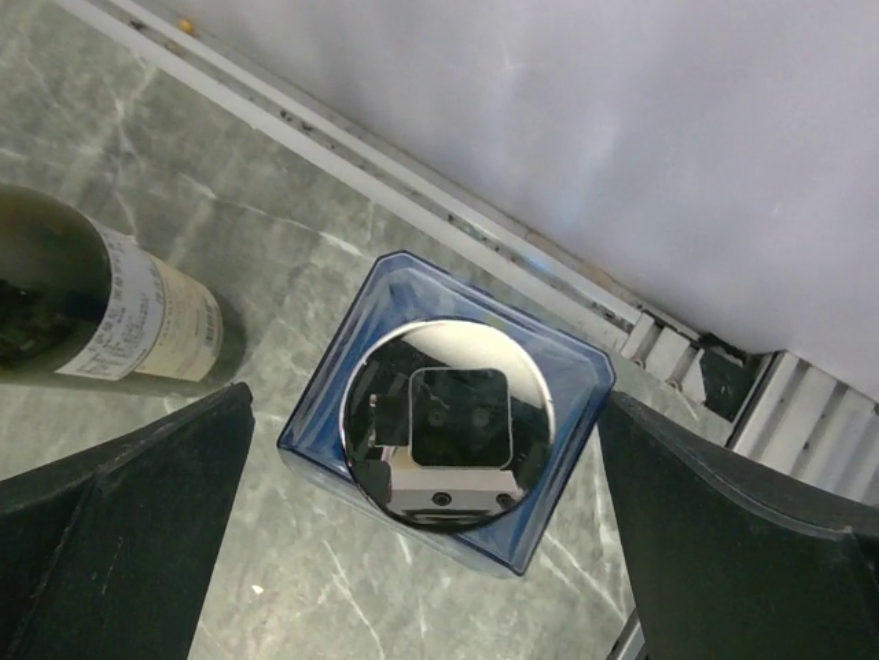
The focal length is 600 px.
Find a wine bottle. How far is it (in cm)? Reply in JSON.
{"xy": [24, 296], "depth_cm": 20.4}
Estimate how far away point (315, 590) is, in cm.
38.1
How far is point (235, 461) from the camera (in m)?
0.139
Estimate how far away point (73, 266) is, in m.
0.215
